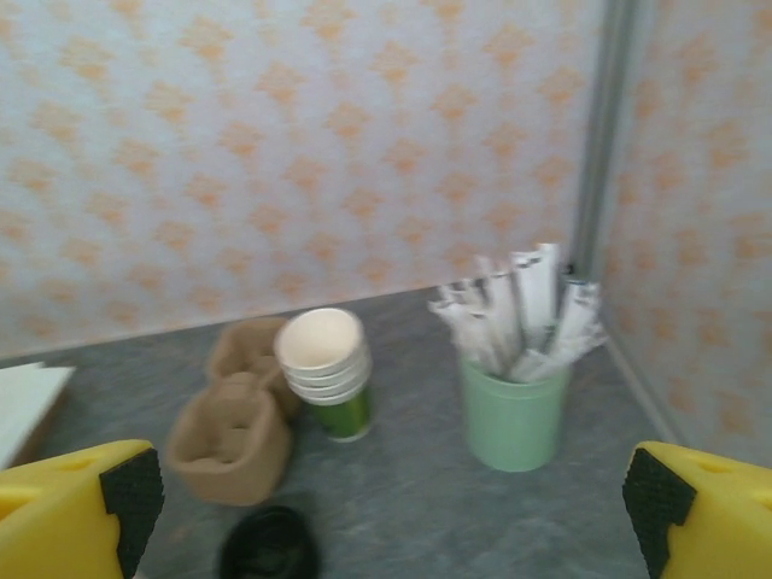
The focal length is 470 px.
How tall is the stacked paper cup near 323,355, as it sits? 0.159 meters.
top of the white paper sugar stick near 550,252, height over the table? 0.230 meters.
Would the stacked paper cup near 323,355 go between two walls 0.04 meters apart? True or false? False.
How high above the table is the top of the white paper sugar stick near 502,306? 0.230 meters.
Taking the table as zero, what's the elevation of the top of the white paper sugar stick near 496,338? 0.218 meters.
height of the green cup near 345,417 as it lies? 0.102 meters.
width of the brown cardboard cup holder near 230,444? 0.125 meters.
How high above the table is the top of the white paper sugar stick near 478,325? 0.220 meters.
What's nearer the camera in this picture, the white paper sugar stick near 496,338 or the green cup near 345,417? The white paper sugar stick.
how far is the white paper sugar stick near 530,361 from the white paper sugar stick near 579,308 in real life 0.073 meters.
